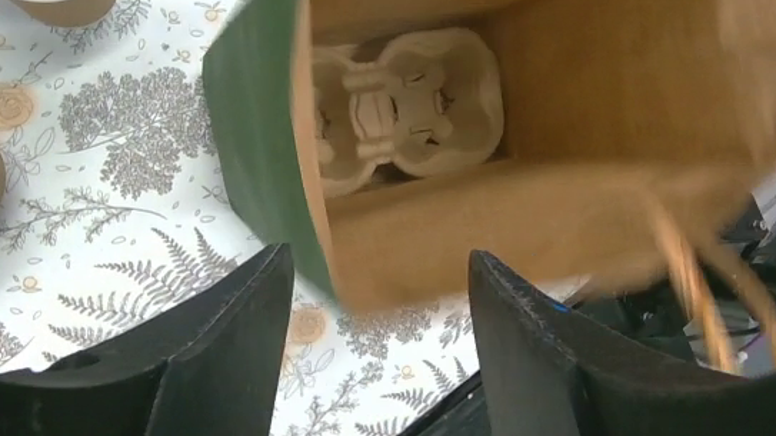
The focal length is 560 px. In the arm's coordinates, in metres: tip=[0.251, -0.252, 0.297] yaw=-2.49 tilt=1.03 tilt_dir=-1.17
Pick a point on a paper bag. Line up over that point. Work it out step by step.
Paper bag: pixel (640, 12)
Where the gripper would land: (239, 252)
Error right in the image ~ 0.174 m
Error up in the image ~ 0.126 m
Image right, in the arm's axes = (cos(yaw), sin(yaw)) = (cos(-2.49), sin(-2.49)) = (-0.795, -0.606)
Image up, in the arm's axes = (-sin(yaw), cos(yaw)) = (0.606, -0.795)
Move = error right * image right + error up * image up = 0.174 * (-0.795, -0.606) + 0.126 * (0.606, -0.795) = (-0.062, -0.206) m
New position = tip + move = (0.251, -0.252) + (-0.062, -0.206) = (0.189, -0.458) m
Length of the move = sqrt((-0.062)**2 + (-0.206)**2) = 0.215 m
Already lined up (within 0.02 m)? 0.215 >= 0.02, so no
